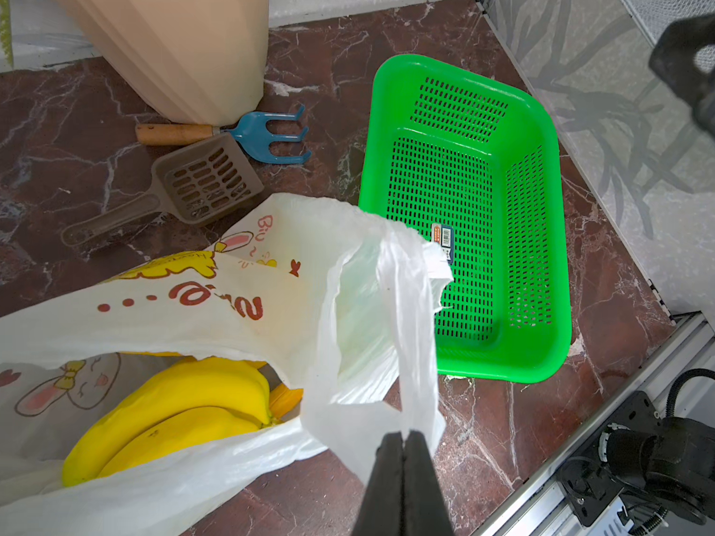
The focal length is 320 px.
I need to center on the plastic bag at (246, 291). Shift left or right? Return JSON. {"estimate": "left"}
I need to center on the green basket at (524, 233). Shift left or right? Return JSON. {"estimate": "right"}
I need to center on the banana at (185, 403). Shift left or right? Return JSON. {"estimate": "left"}
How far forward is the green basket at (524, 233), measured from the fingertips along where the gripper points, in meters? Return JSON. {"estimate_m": 0.363}
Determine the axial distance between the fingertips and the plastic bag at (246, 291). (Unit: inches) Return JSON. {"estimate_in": 5.8}
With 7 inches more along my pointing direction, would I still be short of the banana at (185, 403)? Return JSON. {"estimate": false}
